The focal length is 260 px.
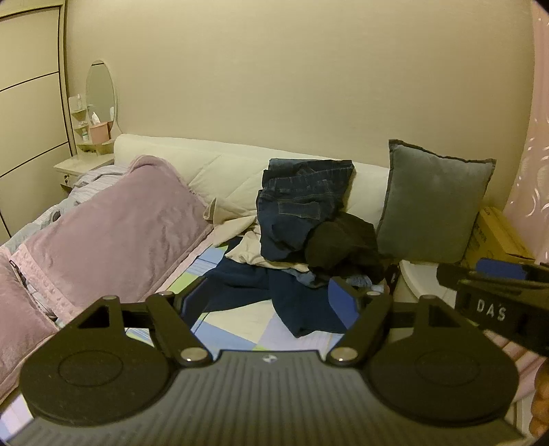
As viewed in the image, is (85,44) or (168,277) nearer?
(168,277)

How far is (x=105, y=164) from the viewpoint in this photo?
1210mm

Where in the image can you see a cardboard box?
[497,236]

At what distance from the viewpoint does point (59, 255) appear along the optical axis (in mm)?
594

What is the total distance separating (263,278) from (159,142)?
2.807 feet

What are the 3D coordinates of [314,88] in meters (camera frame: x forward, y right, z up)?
(0.889, 0.172, 0.507)

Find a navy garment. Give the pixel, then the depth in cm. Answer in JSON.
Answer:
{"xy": [274, 292], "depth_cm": 74.1}

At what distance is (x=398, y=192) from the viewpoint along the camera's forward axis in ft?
2.472

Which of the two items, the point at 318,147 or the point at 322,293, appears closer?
the point at 322,293

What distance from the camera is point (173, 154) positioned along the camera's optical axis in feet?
3.567

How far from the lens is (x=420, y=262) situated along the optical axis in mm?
844

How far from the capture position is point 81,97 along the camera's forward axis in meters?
1.252

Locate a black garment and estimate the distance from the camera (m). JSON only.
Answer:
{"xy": [342, 240], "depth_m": 0.671}

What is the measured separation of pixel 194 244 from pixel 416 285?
0.805 meters

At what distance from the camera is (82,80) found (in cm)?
118.0

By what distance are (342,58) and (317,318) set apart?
88.7 centimetres

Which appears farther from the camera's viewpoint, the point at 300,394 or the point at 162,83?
the point at 162,83

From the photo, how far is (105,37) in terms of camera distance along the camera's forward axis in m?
0.983

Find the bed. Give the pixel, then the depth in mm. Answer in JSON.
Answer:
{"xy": [233, 329], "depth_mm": 663}

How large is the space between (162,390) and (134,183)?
3.364ft

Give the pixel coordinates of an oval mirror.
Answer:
[99,92]

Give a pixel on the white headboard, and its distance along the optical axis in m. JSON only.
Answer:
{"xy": [206, 165], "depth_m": 1.027}

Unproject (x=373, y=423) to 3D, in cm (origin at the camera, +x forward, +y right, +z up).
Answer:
(3.7, 2.1, -4.1)
